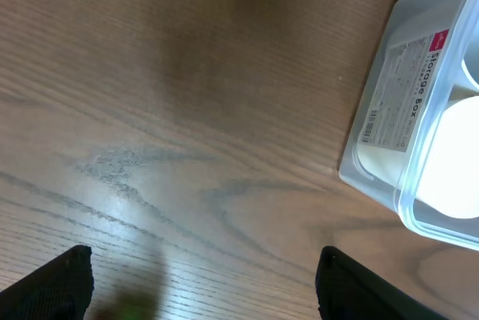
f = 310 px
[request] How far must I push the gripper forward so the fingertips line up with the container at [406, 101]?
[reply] 4.8 inches more.
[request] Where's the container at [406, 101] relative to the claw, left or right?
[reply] Should be right.
